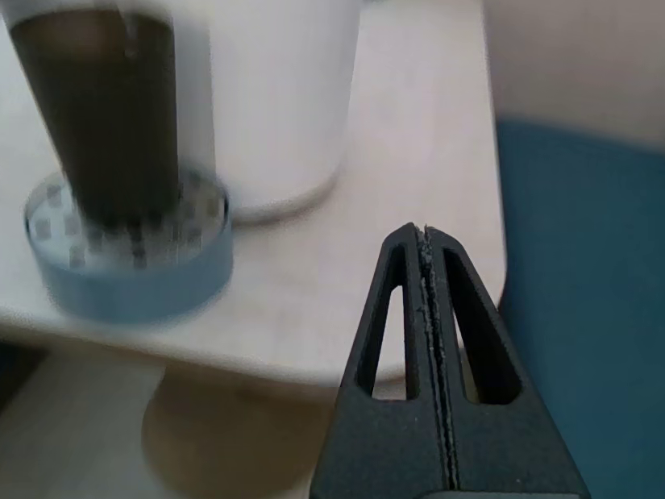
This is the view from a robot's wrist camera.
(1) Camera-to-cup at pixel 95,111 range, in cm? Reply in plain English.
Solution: The z-distance from the camera to the cup at pixel 95,111 is 27.7 centimeters.
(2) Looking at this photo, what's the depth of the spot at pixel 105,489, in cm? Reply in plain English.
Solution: The spot at pixel 105,489 has a depth from the camera of 95.3 centimeters.
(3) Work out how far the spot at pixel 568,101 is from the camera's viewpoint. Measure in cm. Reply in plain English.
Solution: By my estimate, the spot at pixel 568,101 is 125.4 centimeters from the camera.
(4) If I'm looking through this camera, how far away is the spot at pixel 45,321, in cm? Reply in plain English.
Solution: The spot at pixel 45,321 lies at roughly 32.9 centimeters from the camera.
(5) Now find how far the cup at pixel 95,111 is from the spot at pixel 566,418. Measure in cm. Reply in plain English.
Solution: The spot at pixel 566,418 and the cup at pixel 95,111 are 63.8 centimeters apart.
